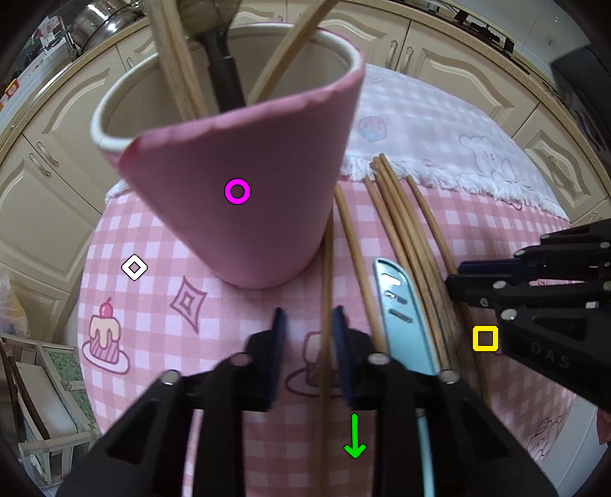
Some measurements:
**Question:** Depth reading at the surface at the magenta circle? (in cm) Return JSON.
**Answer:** {"result_cm": 4.7}

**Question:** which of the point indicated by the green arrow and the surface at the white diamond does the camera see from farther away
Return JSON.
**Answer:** {"result": "surface at the white diamond"}

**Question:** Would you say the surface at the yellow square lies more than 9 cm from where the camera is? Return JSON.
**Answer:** {"result": true}

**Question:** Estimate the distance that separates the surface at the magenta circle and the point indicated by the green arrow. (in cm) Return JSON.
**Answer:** {"result_cm": 14.7}

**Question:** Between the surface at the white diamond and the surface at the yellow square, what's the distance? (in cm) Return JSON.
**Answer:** {"result_cm": 25.3}

